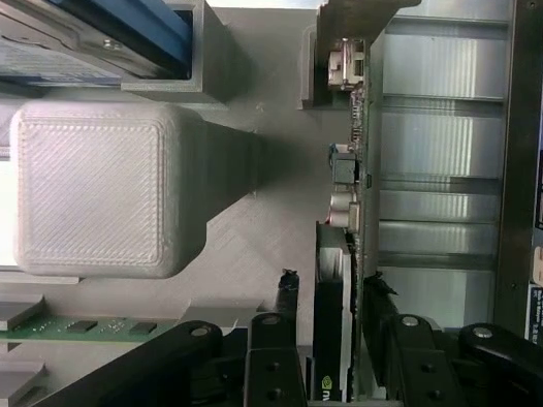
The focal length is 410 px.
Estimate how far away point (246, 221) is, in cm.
20.5
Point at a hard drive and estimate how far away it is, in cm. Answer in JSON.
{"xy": [76, 14], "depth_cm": 9.3}
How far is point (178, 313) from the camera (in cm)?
20.6
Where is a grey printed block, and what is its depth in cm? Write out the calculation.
Position in the image: (97, 185)
Opposite edges: (135, 103), (135, 278)
Size in pixels = 278 - 103 = 175 px
Physical size: about 2.8 cm
Depth = focal length * physical size / size in pixels = 410 * 2.8 / 175 = 6.6 cm
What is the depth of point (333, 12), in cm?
9.3
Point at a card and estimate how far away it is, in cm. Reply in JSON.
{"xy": [332, 302], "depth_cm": 12.9}
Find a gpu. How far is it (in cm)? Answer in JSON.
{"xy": [340, 221], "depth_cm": 13.8}
